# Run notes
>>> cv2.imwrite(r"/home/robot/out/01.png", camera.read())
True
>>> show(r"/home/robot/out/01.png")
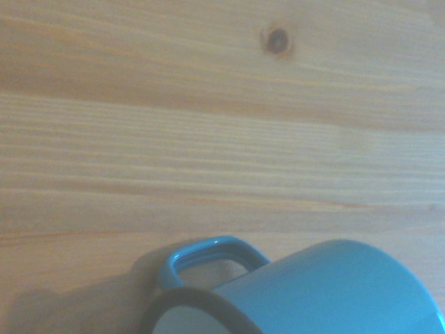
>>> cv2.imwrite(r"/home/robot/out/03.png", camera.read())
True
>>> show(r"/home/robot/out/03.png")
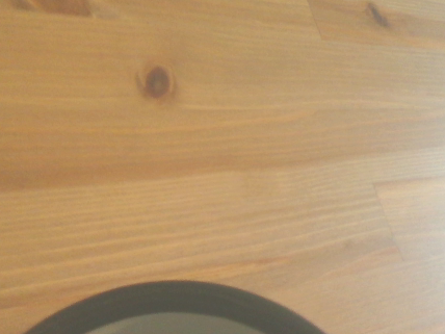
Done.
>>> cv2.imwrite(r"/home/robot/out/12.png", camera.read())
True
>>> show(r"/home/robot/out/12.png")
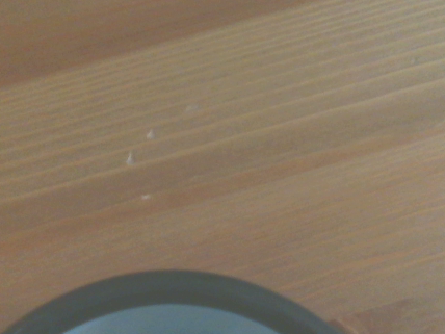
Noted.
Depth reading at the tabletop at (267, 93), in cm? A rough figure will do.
21
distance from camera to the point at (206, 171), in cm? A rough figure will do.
20
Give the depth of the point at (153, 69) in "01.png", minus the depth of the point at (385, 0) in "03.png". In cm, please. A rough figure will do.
-15
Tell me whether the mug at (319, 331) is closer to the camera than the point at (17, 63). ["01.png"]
yep
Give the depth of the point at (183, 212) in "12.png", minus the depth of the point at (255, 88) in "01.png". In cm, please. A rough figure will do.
-12
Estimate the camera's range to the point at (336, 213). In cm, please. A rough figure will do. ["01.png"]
32
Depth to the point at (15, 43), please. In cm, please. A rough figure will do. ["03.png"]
27
